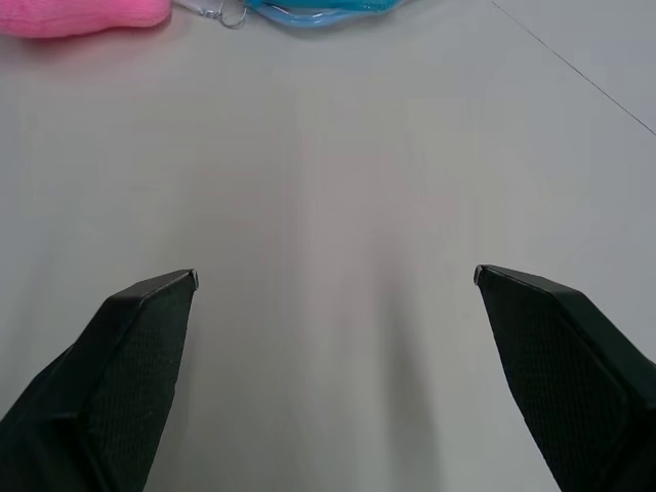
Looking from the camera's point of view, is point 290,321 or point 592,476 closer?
point 592,476

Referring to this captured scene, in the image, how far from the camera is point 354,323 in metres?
0.153

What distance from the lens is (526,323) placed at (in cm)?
7.9

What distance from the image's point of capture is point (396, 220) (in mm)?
177

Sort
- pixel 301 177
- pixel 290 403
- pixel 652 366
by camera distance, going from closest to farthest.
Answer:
pixel 652 366 → pixel 290 403 → pixel 301 177

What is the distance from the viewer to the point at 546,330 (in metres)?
0.072

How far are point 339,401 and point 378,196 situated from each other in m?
0.090

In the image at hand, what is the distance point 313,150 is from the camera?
0.197m

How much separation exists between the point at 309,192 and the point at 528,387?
127 mm

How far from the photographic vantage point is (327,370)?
0.472ft

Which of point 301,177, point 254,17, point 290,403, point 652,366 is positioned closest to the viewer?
point 652,366

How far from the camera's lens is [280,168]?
190 millimetres

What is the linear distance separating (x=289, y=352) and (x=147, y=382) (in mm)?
78

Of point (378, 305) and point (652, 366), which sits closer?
point (652, 366)

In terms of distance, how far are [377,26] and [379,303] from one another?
0.600 feet

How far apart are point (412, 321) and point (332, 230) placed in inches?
1.98

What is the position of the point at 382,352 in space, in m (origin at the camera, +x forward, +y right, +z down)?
(0.148, 0.022, 0.039)

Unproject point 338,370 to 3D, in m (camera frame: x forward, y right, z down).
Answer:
(0.144, 0.006, 0.044)

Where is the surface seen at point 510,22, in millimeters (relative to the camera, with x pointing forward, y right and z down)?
(259, 123, -146)

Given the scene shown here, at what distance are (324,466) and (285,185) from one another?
11.5cm

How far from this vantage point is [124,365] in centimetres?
6.4

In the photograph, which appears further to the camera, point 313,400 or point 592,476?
point 313,400

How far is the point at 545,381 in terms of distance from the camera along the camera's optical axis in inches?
2.82
